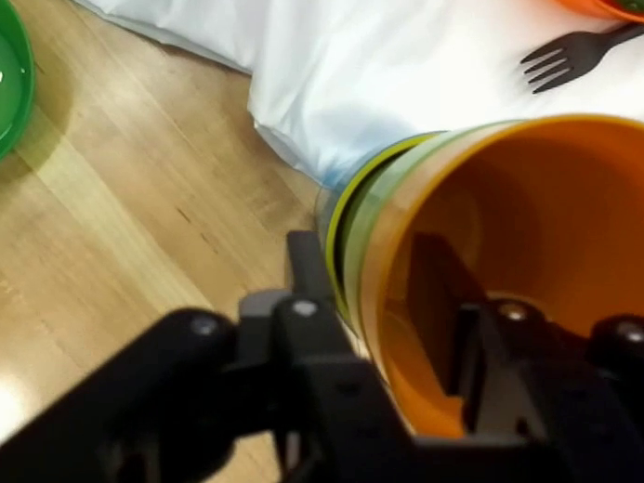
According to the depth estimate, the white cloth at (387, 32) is 15 inches from the camera.
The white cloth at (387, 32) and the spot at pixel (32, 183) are 9 inches apart.
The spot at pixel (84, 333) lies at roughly 15 inches from the camera.
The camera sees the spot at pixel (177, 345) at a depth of 4 inches.
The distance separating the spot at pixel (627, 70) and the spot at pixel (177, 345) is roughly 15 inches.
